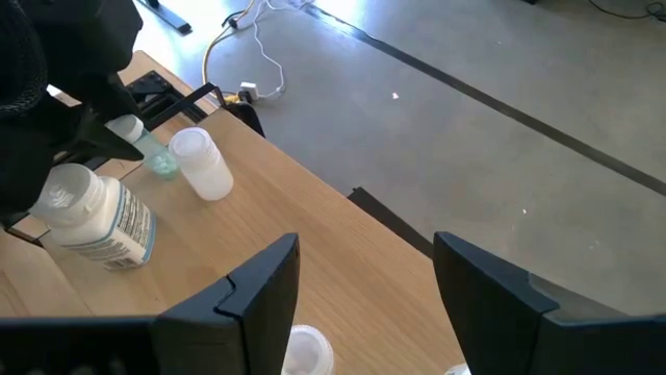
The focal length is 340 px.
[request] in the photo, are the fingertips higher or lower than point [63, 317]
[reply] higher
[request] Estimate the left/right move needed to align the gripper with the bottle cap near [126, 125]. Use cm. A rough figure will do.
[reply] 18 cm to the left
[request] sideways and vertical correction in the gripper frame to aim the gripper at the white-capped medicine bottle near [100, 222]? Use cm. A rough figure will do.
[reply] 17 cm to the left, then 4 cm down
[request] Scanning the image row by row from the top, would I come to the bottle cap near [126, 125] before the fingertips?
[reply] yes
